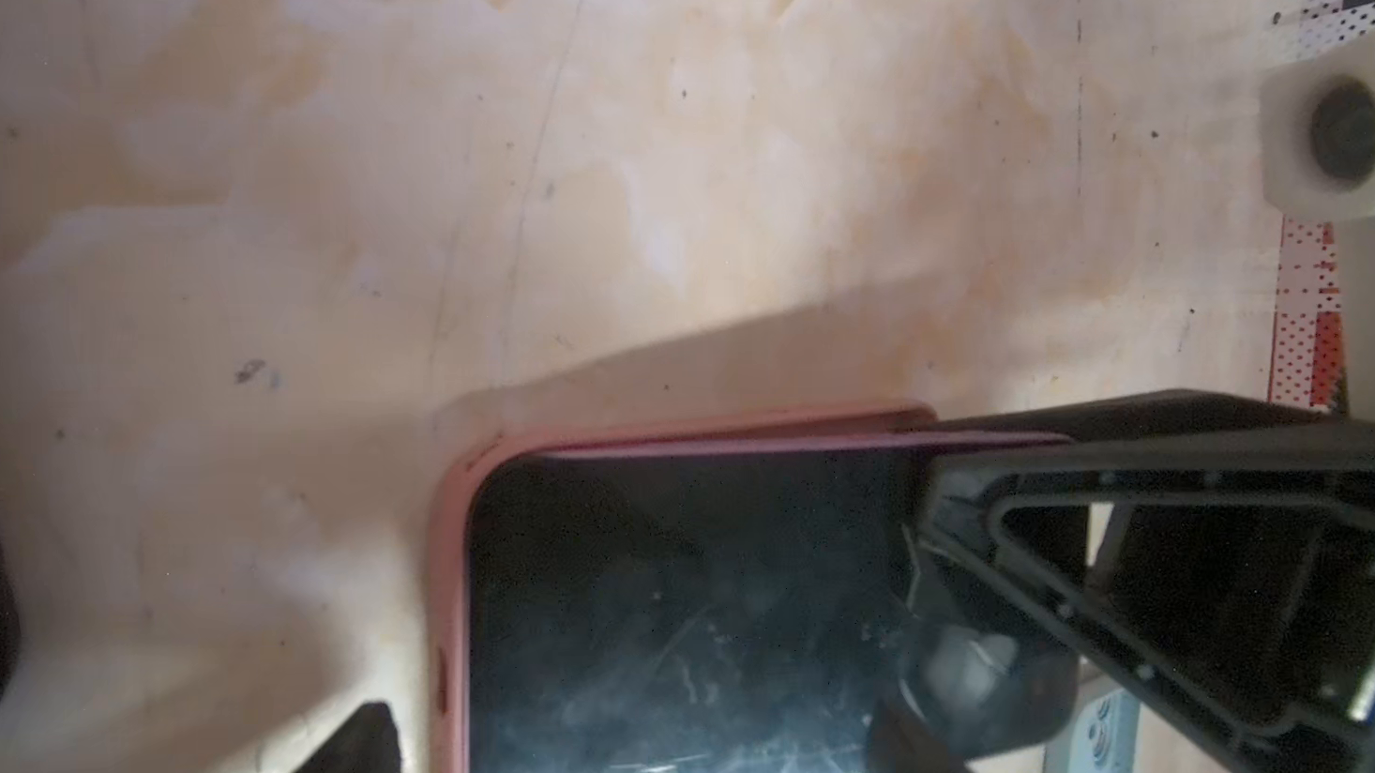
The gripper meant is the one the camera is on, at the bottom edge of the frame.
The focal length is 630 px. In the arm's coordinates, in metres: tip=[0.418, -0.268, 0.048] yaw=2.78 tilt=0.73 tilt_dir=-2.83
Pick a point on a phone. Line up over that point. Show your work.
Phone: at (677, 627)
Going straight down, the gripper lands at: (550, 682)
Error right in the image ≈ 0.026 m
Error up in the image ≈ 0.005 m
Image right, in the arm's axes = (cos(yaw), sin(yaw)) = (cos(2.78), sin(2.78)) = (-0.935, 0.354)
Image up, in the arm's axes = (-sin(yaw), cos(yaw)) = (-0.354, -0.935)
Move = error right * image right + error up * image up = 0.026 * (-0.935, 0.354) + 0.005 * (-0.354, -0.935) = (-0.026, 0.005) m
Goal = tip + move = (0.418, -0.268) + (-0.026, 0.005) = (0.392, -0.263) m
Distance to move = sqrt((-0.026)^2 + 0.005^2) = 0.026 m
Lined up to begin with (within 0.02 m)? 0.026 >= 0.02, so no
